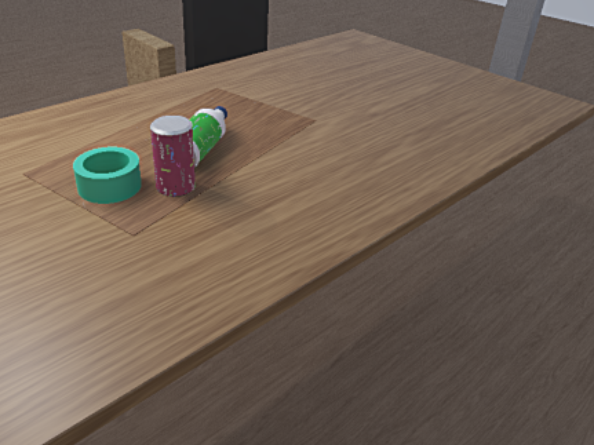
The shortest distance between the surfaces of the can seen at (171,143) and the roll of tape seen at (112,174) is 3 centimetres.
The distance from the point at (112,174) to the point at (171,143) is 11 centimetres.
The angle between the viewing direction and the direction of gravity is 54°.
